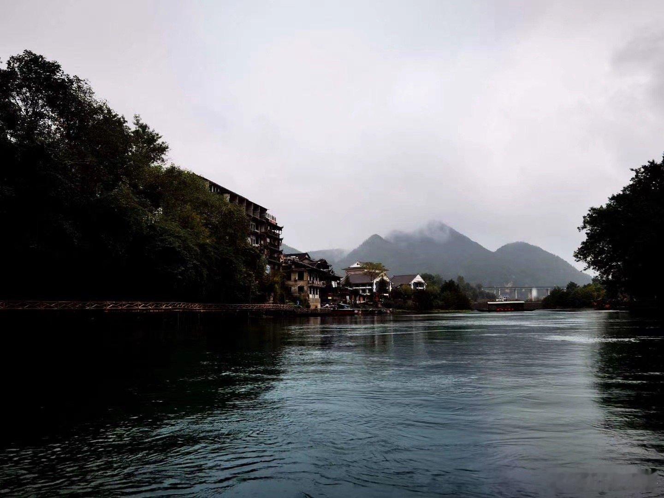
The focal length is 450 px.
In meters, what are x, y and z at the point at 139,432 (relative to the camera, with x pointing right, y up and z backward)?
(-3.25, -3.09, -7.51)

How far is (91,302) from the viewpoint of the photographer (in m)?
32.6

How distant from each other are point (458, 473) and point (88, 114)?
137 feet

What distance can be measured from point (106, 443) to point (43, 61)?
38.0m

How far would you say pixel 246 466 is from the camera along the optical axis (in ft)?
19.3

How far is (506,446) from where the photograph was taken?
6637 millimetres

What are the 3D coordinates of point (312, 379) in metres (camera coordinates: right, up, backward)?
(-0.57, -3.80, -12.97)

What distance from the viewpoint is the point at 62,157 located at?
27.7m

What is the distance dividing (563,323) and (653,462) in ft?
155

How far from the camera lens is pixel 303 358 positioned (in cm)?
1820

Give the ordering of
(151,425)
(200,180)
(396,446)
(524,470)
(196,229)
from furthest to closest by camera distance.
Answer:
1. (200,180)
2. (196,229)
3. (151,425)
4. (396,446)
5. (524,470)

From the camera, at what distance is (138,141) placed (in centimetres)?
4781

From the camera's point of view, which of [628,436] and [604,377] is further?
[604,377]

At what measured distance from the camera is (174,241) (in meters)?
38.8

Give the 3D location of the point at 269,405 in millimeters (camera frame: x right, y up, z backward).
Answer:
(-1341, -3376, -9656)

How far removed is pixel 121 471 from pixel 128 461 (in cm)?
42

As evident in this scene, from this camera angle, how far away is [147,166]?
1939 inches

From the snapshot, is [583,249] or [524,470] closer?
[524,470]

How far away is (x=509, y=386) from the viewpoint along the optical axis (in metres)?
11.5

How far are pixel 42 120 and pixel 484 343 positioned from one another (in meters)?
36.1

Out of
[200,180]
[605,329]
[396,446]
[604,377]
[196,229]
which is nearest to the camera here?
[396,446]

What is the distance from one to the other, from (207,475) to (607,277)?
7734 cm
